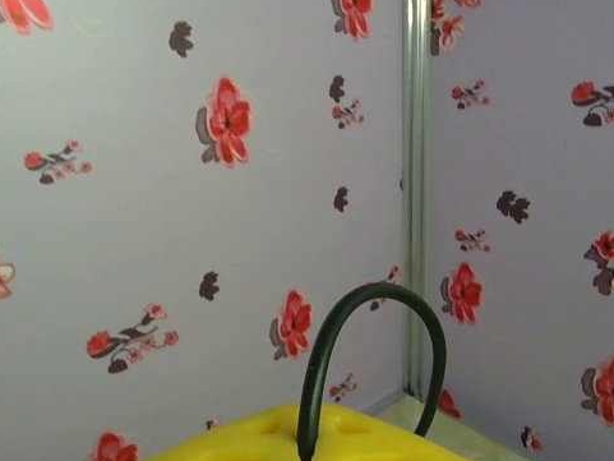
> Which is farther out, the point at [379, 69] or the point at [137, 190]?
the point at [379, 69]
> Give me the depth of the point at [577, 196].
It's 73.0 centimetres away.
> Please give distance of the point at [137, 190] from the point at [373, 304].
Looks like 49.2 centimetres.
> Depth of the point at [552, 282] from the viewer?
I'd say 78.2 centimetres.
